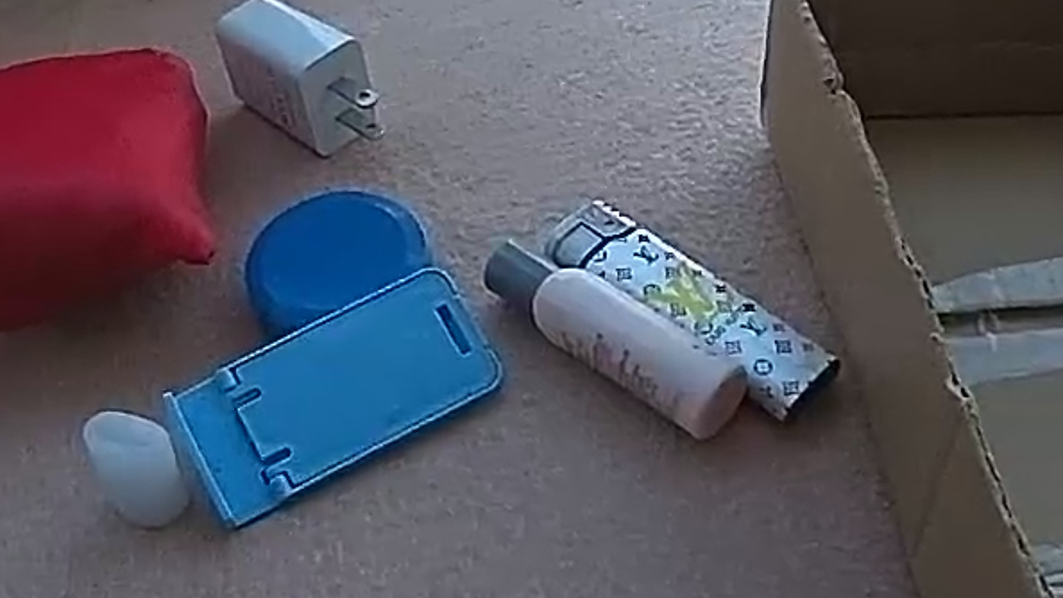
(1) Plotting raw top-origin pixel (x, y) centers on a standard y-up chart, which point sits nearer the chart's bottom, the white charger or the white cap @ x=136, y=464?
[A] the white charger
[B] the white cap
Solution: A
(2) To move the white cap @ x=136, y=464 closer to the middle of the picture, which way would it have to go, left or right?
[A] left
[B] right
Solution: B
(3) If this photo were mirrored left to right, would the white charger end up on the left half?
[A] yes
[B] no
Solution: B
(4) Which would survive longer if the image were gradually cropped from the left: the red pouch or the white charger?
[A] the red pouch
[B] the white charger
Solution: B
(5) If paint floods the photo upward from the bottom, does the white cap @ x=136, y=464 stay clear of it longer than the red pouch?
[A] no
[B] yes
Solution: A
